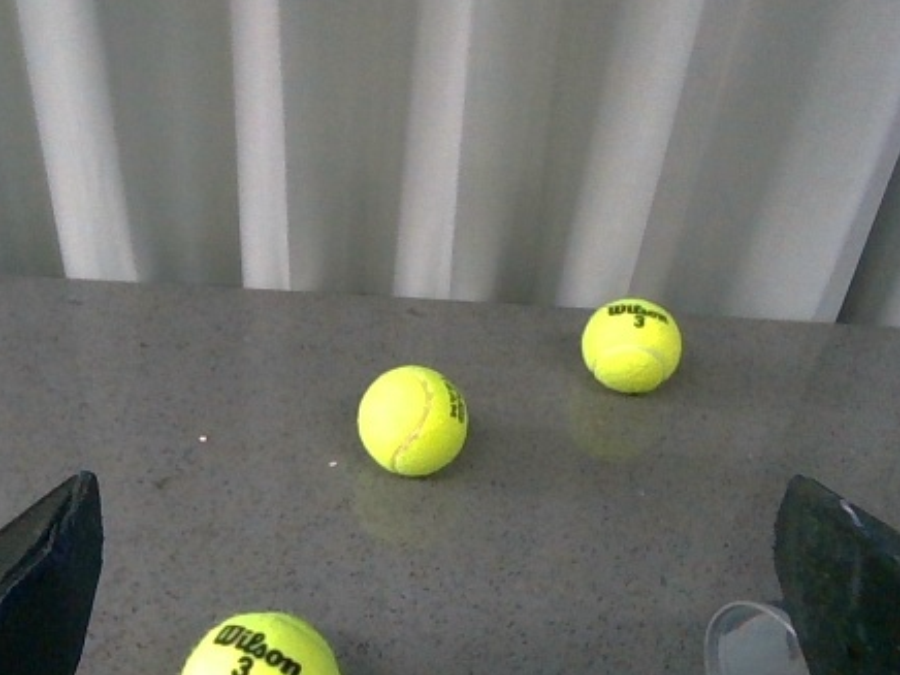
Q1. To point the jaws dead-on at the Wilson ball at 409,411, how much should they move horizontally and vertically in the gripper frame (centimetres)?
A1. Move the gripper 2.3 cm to the right and 21.3 cm down.

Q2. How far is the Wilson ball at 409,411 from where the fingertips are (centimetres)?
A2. The gap is 38.8 cm.

